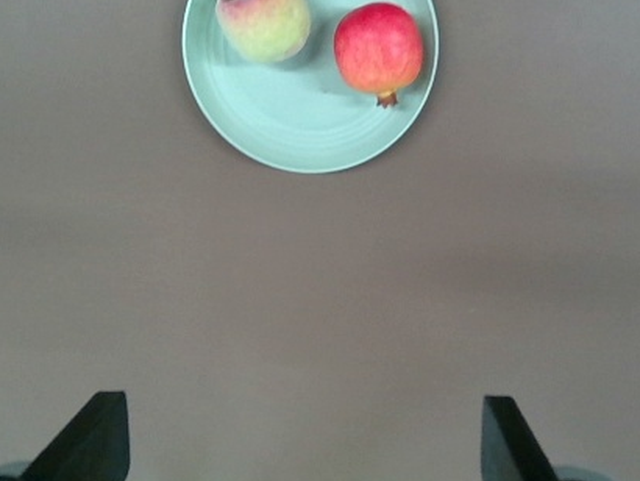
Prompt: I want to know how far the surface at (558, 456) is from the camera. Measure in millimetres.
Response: 695

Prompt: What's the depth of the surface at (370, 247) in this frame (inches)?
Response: 24.1

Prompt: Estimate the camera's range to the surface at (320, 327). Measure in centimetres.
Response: 64.3

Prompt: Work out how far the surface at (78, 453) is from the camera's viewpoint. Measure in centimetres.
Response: 12.9

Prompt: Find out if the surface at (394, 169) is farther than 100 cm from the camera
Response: No.

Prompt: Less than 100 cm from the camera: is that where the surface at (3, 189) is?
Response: Yes.

